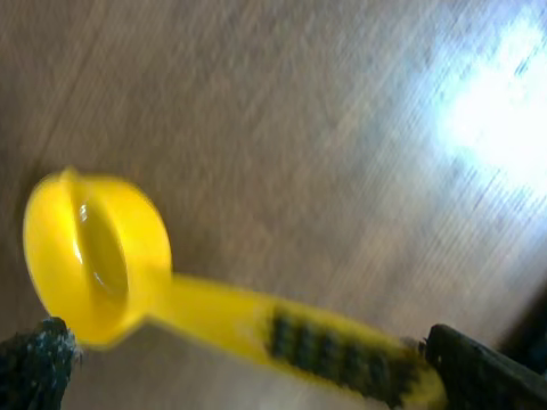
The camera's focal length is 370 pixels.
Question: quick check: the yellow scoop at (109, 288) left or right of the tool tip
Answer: left

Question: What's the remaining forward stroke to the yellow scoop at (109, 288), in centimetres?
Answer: about 6.3 centimetres

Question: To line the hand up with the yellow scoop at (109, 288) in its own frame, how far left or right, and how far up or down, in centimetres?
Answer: left by 6.3 centimetres / down by 3.2 centimetres

